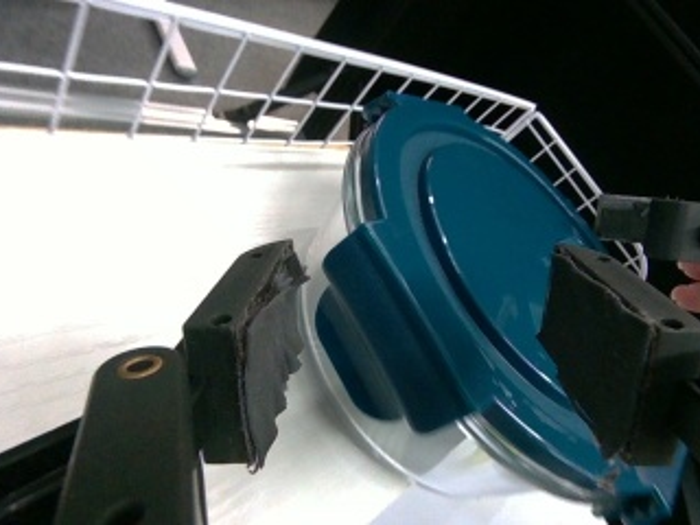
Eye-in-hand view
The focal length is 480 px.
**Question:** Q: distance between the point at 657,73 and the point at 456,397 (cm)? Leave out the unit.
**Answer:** 116.9

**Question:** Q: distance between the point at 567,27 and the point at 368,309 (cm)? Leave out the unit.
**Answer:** 122.8

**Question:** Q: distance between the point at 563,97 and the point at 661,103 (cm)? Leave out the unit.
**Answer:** 21.1

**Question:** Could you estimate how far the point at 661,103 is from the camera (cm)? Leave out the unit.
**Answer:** 97.2

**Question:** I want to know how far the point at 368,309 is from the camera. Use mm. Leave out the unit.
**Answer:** 97

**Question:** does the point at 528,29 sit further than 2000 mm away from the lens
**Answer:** no

